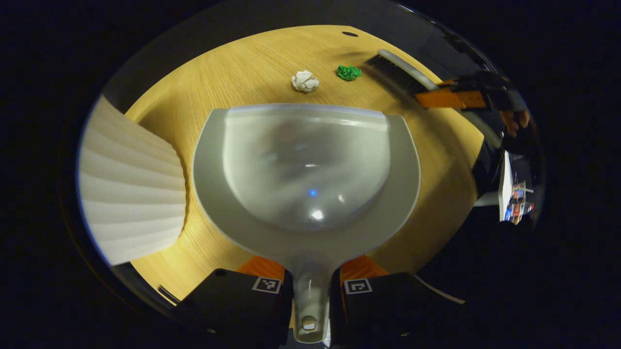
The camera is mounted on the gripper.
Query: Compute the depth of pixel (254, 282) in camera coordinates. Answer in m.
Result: 0.062
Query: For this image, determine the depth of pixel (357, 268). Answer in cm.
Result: 8.3
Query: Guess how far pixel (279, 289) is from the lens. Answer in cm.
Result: 5.9
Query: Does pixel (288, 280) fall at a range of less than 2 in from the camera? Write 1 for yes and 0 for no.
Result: 0
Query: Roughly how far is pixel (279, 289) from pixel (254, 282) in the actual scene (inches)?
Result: 0.6
